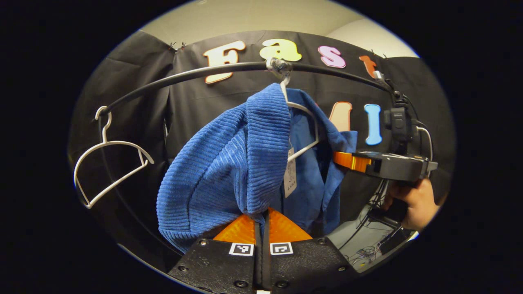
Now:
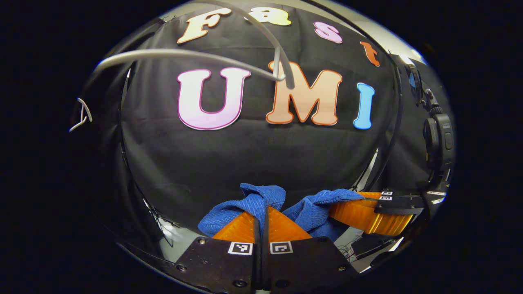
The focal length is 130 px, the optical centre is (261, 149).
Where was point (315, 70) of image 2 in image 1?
[329, 104]
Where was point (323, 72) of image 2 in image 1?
[336, 104]
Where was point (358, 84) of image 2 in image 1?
[366, 106]
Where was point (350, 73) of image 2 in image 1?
[357, 97]
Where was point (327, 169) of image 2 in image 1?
[350, 182]
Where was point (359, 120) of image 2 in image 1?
[370, 138]
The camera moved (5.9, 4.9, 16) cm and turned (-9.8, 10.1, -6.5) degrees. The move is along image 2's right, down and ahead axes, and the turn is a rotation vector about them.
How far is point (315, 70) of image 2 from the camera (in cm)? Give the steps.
Same point in image 1: (329, 104)
Lens distortion: too large to triangulate
Estimated depth ~ 41.1 cm
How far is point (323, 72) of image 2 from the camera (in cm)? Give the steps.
Same point in image 1: (336, 104)
Lens distortion: too large to triangulate
Estimated depth ~ 41.6 cm
